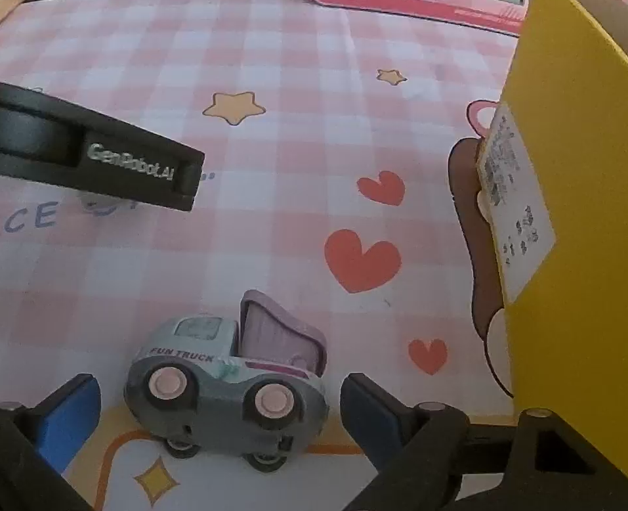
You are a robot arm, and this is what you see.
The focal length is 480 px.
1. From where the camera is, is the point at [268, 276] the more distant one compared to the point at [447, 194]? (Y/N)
N.
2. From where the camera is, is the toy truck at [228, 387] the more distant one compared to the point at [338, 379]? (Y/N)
N.
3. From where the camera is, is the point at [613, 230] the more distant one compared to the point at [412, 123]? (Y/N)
N.
